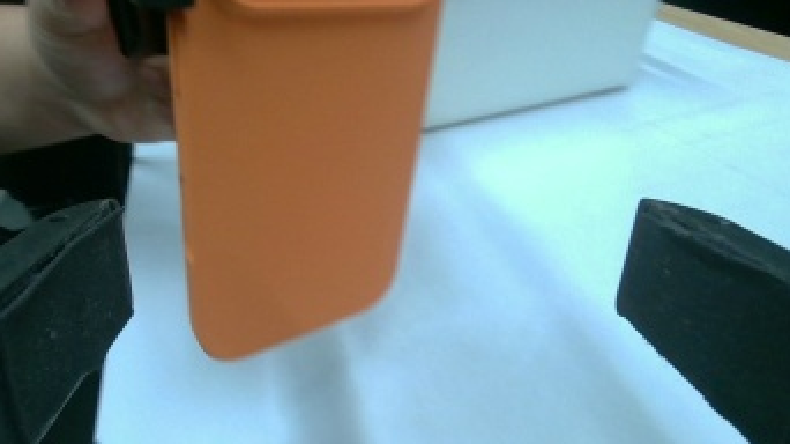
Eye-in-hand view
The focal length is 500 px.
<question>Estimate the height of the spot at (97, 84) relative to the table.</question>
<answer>Approx. 0.106 m</answer>
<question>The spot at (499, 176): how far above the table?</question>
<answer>Approx. 0.000 m</answer>
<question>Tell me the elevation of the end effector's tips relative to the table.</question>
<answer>Approx. 0.100 m</answer>
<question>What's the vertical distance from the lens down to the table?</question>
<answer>Approx. 0.172 m</answer>
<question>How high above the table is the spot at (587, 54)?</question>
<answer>Approx. 0.036 m</answer>
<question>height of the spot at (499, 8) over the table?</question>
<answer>Approx. 0.078 m</answer>
